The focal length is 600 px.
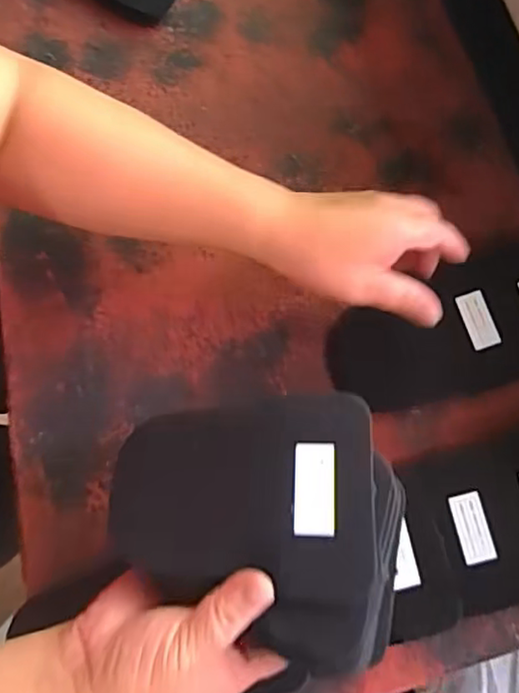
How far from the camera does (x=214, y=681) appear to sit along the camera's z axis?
1.183 feet

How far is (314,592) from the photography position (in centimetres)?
34.0

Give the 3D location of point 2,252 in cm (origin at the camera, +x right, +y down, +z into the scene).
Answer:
(-20.4, -8.2, 49.5)

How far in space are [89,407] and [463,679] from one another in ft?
2.29

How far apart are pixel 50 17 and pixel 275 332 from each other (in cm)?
35.8

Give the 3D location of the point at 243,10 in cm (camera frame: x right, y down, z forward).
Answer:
(-1.7, -31.6, 50.7)

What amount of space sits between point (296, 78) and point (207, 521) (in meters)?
0.36

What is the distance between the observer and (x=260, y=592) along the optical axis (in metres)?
0.34

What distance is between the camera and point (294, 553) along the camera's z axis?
344 millimetres

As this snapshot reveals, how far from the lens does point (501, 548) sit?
445 millimetres

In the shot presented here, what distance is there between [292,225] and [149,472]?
16.2 centimetres

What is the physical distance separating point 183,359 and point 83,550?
0.14 metres

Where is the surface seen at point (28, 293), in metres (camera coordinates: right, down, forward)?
(-0.179, -0.049, 0.491)

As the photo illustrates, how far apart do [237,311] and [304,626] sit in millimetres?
218

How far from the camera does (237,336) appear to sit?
1.578 ft

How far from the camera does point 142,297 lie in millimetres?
484

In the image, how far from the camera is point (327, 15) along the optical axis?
50.1 centimetres

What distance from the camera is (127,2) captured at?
0.49m
